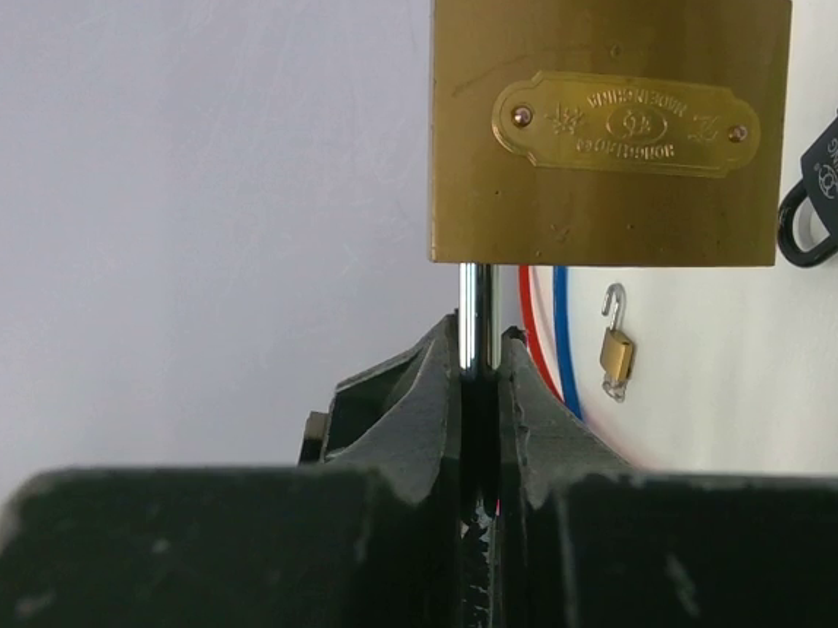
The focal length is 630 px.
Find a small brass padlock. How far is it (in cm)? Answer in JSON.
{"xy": [615, 346], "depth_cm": 50.2}
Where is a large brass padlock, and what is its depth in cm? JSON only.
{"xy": [610, 72], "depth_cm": 10.9}
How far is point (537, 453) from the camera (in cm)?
8.1
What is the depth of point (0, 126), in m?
0.608
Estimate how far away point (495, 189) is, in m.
0.107
